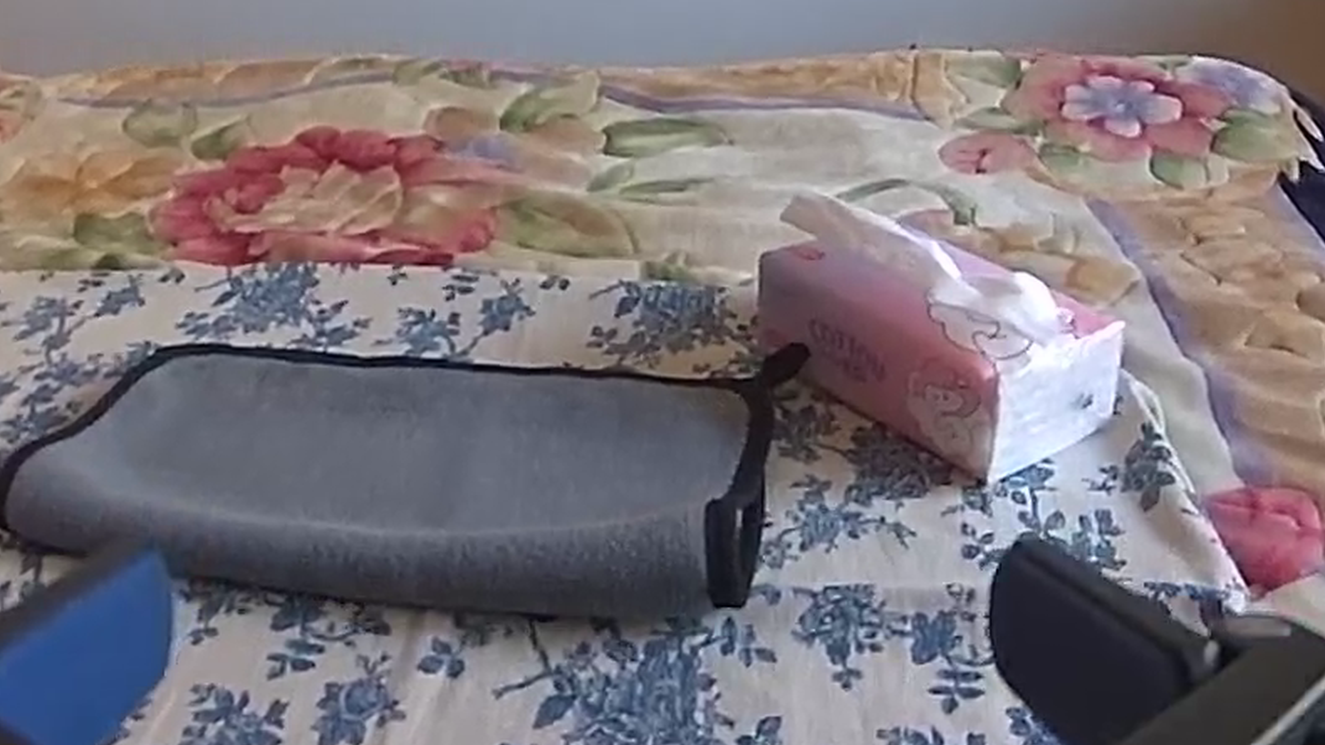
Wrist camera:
**Nudging the pink tissue pack so it sits further from the image's vertical centre line means moving it which way, left or right?**
right

**If you stood in front of the camera facing into its lens, which hand would be on the side of the grey towel @ [398, 480]: right or left?**
right

